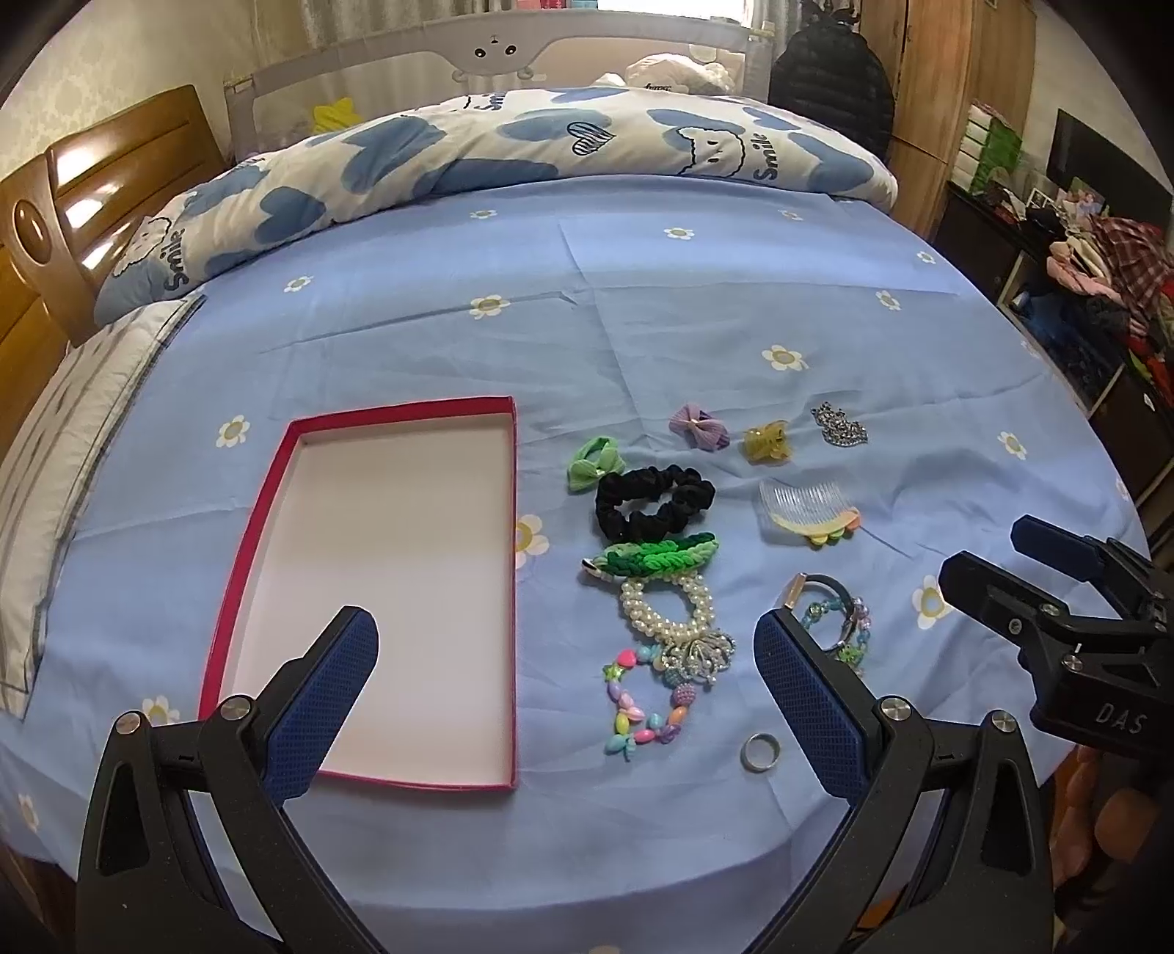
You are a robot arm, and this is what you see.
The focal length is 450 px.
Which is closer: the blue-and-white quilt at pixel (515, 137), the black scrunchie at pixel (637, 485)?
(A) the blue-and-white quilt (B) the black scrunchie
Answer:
B
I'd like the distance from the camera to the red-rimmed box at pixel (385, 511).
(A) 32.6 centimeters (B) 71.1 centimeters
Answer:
A
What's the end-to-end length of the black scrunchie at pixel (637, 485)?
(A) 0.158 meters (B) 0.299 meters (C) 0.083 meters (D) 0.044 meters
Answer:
C
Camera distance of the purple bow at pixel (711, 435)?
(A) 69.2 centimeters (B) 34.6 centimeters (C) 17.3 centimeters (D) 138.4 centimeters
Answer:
B
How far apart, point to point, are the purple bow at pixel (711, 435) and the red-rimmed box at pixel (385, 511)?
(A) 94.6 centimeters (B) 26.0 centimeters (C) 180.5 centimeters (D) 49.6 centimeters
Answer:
B
